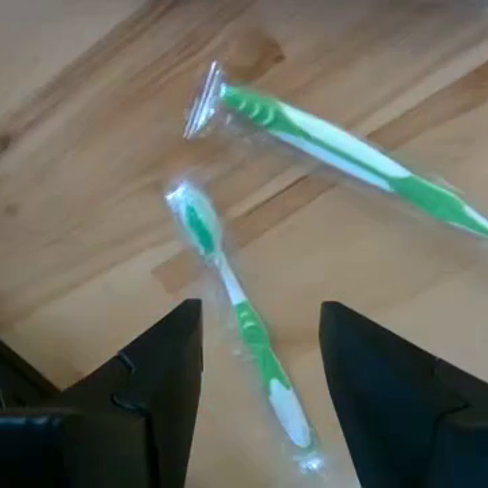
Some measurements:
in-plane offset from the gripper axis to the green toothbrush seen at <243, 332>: Right 0.1 cm; down 5.6 cm.
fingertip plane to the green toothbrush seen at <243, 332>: 8.9 cm.
